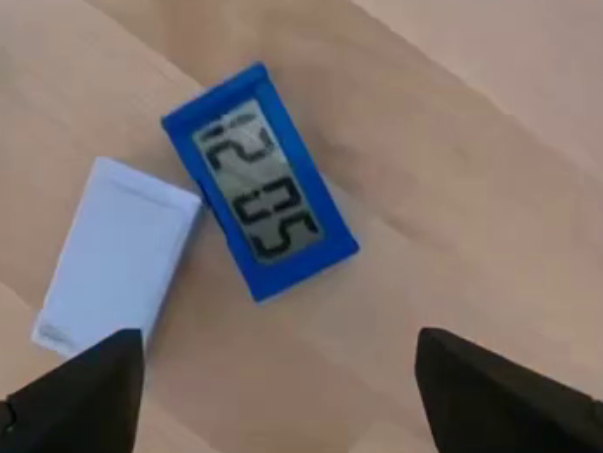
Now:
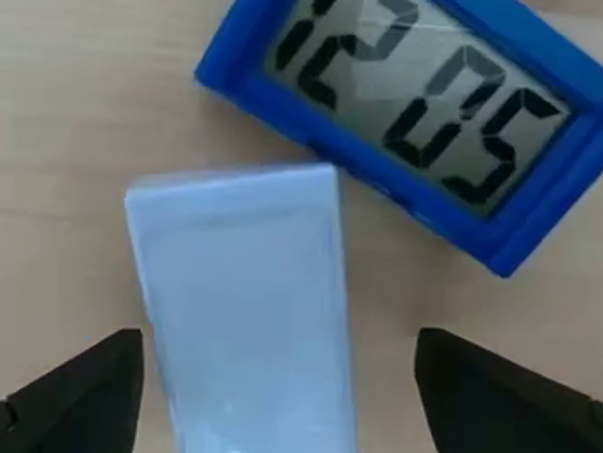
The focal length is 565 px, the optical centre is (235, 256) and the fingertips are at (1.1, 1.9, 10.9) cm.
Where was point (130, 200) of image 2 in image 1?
[98, 159]
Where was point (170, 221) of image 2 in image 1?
[109, 179]
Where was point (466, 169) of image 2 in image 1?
[265, 237]
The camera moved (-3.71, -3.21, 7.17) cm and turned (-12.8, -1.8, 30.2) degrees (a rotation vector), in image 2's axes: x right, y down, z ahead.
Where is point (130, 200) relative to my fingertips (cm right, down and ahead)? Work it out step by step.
Match in image 1: (98, 159)
Lens distortion: small
Corrected for the turn = (98, 159) rotated by (12.8, 1.8, -30.2) degrees = (45, 113)
Disparity in y = 113 − 200 = -87 px
Pixels from centre = 113 − 256 = -143 px
Depth = (focal length × move down − pixels from centre × move ahead) ÷ disparity = (565 × (-3.21) − (-143) × 7.17) ÷ (-87) = (-1813.65 − (-1025.31)) ÷ (-87) = -788.34 ÷ (-87) = 9.1 cm
Right of the camera = (x − centre x) × depth ÷ focal length = (130 − 235) × 9.1 ÷ 565 = -1.7 cm
Down from the camera = (y − centre y) × depth ÷ focal length = (200 − 256) × 9.1 ÷ 565 = -0.9 cm
Offset = (right, down, depth) − fingertips = (-1.7, -0.9, 9.1) − (1.1, 1.9, 10.9) = (-2.8, -2.8, -1.8) cm
Between the fingers? no
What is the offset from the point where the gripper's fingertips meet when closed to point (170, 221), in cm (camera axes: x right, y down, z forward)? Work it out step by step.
Match in image 1: (109, 179)
Lens distortion: small
Corrected for the turn = (109, 179) rotated by (12.8, 1.8, -30.2) degrees = (66, 125)
Disparity in x = 66 − 170 = -104 px
Pixels from centre = 66 − 235 = -169 px
Depth = (focal length × move right − pixels from centre × move ahead) ÷ disparity = (565 × (-3.71) − (-169) × 7.17) ÷ (-104) = (-2096.15 − (-1211.73)) ÷ (-104) = -884.42 ÷ (-104) = 8.5 cm
Right of the camera = (x − centre x) × depth ÷ focal length = (170 − 235) × 8.5 ÷ 565 = -1.0 cm
Down from the camera = (y − centre y) × depth ÷ focal length = (221 − 256) × 8.5 ÷ 565 = -0.5 cm
Offset = (right, down, depth) − fingertips = (-1.0, -0.5, 8.5) − (1.1, 1.9, 10.9) = (-2.1, -2.4, -2.4) cm
Between the fingers? no
